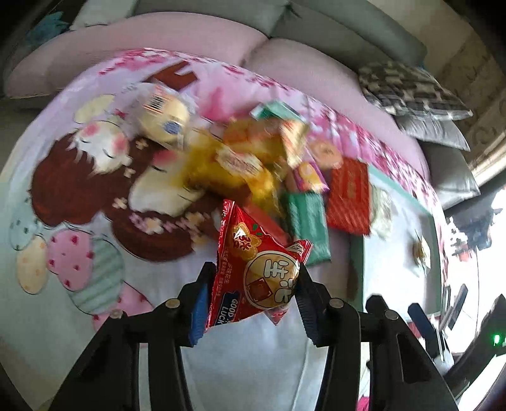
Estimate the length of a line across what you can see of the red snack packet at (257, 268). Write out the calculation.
Real size: about 4.4 cm
Endpoints: (217, 263), (297, 274)
Size in pixels = sqrt((297 - 217)^2 + (274 - 263)^2) = 81 px
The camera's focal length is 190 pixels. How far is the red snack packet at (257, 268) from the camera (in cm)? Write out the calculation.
Depth = focal length * real size / size in pixels = 190 * 4.4 / 81 = 10.3 cm
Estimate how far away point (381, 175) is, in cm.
27.3
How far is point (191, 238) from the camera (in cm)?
17.3
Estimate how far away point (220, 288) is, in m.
0.102
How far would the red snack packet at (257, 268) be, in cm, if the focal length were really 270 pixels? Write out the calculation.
Depth = focal length * real size / size in pixels = 270 * 4.4 / 81 = 14.7 cm
